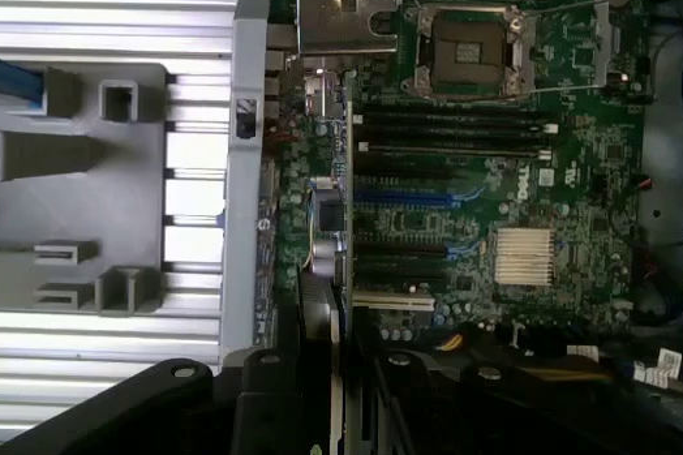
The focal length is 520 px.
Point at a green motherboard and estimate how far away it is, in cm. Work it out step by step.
Pixel: (469, 176)
Opposite edges: (273, 135), (640, 142)
Apparent size = sqrt((640 - 273)^2 + (142 - 135)^2) = 367 px
Real size ≈ 28.9 cm
Distance = focal length * real size / apparent size = 520 * 28.9 / 367 = 40.9 cm
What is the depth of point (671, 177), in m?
0.411
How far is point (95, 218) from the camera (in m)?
0.425
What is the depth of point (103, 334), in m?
0.433
